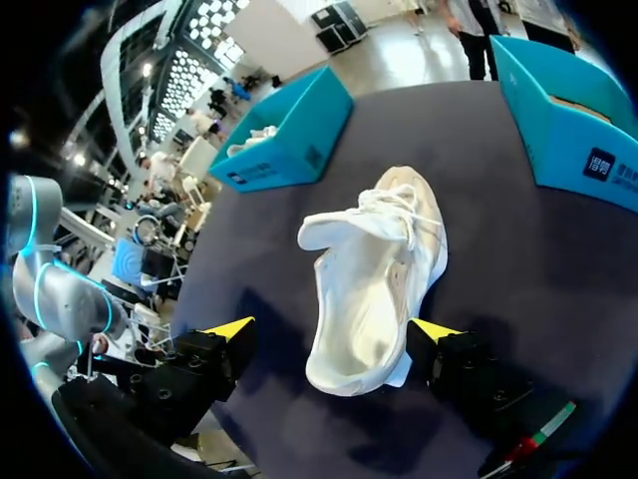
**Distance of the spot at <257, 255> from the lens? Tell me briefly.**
Maybe 45.0 centimeters.

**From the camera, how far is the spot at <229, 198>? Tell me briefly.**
Depth: 68.4 centimeters.

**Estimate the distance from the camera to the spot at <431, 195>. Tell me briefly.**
It's roughly 23.3 centimeters from the lens.

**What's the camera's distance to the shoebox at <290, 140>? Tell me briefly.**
Roughly 35.2 centimeters.

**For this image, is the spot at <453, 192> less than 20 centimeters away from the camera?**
Nope

